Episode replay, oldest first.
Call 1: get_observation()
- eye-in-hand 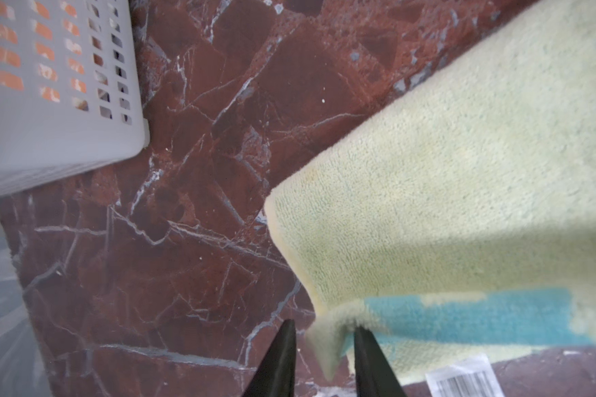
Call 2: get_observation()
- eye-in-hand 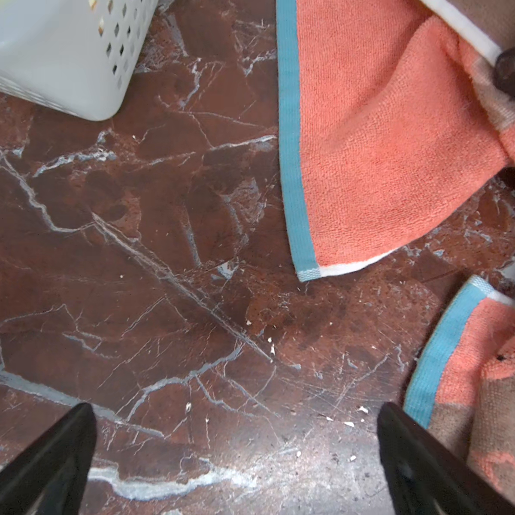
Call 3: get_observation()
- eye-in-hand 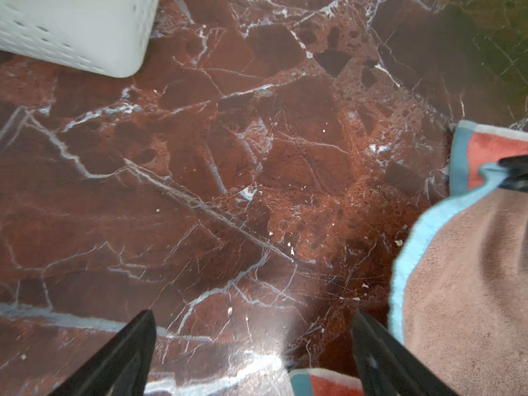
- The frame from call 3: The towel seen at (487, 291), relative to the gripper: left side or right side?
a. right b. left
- a. right
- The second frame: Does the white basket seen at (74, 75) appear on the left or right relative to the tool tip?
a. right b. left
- b. left
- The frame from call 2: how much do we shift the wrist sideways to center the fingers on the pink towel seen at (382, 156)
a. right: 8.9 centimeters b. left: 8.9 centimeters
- a. right: 8.9 centimeters
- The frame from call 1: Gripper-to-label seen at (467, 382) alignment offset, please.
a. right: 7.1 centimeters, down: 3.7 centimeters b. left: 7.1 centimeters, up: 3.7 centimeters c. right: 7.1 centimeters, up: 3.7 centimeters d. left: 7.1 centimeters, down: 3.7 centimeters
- a. right: 7.1 centimeters, down: 3.7 centimeters
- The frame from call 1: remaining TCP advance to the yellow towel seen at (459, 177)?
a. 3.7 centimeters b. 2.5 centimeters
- a. 3.7 centimeters
